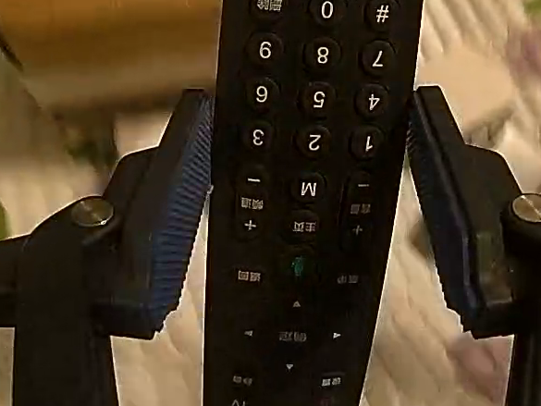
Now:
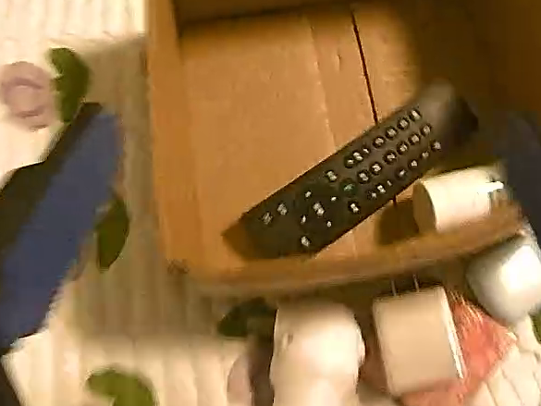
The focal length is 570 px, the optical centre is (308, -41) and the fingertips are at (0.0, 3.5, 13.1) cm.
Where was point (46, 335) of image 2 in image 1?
out of view
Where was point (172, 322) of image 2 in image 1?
[27, 149]
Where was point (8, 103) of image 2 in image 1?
out of view
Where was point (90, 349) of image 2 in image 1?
out of view
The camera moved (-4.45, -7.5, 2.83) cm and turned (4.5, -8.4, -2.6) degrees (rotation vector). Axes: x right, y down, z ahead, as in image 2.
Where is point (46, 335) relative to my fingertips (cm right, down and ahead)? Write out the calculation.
In image 1: out of view, so can't triangulate
Depth by eye ~ 22.9 cm
Right of the camera ~ -13.9 cm
Down from the camera ~ 19.8 cm
Offset = (right, down, depth) - fingertips = (-13.9, 19.8, 22.9) - (0.0, 3.5, 13.1) = (-13.9, 16.3, 9.8) cm
Between the fingers? no
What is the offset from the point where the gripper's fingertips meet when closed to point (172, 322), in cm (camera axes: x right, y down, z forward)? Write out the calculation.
In image 1: (27, 149)
Lens distortion: too large to triangulate
Depth by eye ~ 25.3 cm
Right of the camera ~ -7.3 cm
Down from the camera ~ 19.3 cm
Offset = (right, down, depth) - fingertips = (-7.3, 19.3, 25.3) - (0.0, 3.5, 13.1) = (-7.3, 15.8, 12.2) cm
Between the fingers? no
